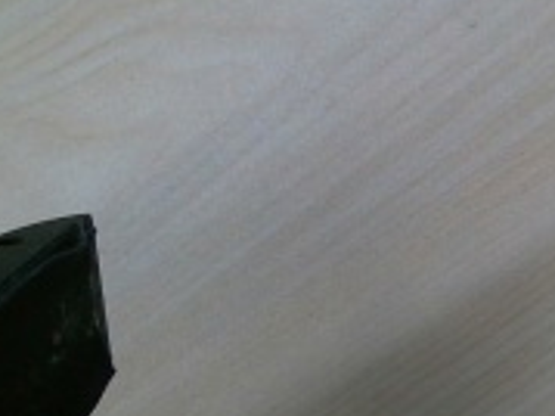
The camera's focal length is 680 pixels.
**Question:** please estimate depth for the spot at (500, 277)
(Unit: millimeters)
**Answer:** 137 millimeters

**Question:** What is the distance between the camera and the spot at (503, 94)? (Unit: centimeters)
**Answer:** 14.5 centimeters

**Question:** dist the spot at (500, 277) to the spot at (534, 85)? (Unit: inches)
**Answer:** 1.7 inches

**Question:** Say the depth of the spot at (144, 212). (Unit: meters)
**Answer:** 0.155 meters

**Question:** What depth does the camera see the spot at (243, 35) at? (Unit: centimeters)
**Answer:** 15.9 centimeters

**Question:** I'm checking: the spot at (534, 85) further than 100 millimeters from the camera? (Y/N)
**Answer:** Y

